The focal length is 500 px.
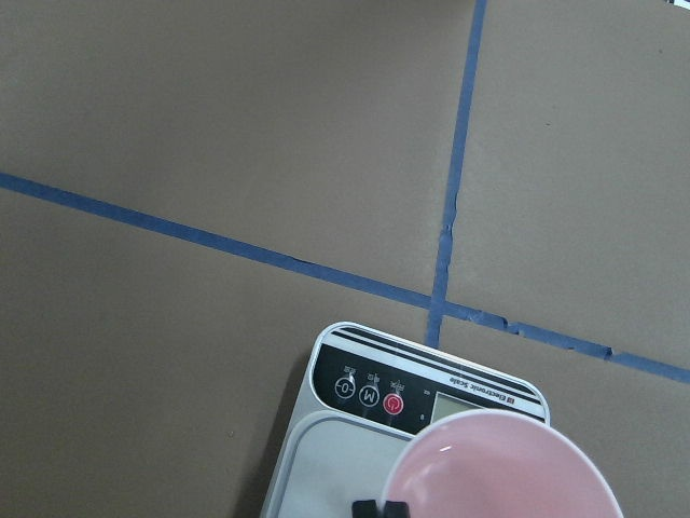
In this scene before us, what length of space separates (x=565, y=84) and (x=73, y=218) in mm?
407

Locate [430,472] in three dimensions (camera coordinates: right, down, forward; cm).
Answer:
(3.9, 9.6, 22.9)

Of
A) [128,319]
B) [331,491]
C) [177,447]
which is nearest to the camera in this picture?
[331,491]

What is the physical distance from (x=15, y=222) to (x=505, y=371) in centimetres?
32.4

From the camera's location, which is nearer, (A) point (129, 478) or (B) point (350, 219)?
(A) point (129, 478)

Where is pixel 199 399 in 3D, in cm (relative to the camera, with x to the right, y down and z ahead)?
(-8.4, 8.0, 29.0)

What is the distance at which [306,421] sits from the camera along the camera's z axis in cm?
26.6

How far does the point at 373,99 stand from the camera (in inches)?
15.58

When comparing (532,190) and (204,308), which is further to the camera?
(532,190)

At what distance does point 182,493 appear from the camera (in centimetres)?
27.0

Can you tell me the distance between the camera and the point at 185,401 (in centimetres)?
28.8

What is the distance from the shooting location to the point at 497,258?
363 millimetres

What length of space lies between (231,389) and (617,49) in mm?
461

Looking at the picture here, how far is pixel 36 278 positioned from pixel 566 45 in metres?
0.470

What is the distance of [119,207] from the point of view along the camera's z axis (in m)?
0.323

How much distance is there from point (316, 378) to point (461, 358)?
0.298 ft

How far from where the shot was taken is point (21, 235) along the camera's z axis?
306 mm

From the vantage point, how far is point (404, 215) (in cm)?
36.2

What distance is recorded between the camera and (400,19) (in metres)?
0.434

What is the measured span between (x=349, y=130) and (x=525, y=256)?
161mm

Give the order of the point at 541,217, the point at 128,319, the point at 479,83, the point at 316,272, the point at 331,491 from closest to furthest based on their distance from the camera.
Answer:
the point at 331,491 → the point at 128,319 → the point at 316,272 → the point at 541,217 → the point at 479,83

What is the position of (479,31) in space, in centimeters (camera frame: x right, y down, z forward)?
(11.9, -20.5, 44.6)

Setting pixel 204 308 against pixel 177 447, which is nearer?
pixel 177 447
